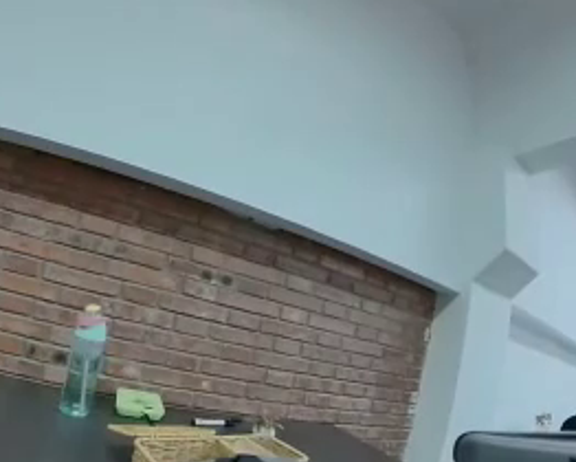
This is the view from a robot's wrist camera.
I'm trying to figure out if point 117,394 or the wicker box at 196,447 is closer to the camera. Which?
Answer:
the wicker box at 196,447
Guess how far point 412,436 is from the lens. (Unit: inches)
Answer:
about 53in
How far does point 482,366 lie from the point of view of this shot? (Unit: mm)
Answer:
about 1417mm
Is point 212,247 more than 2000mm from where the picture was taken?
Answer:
no
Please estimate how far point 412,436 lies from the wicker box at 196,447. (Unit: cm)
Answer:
about 133cm
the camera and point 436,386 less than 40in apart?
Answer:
no
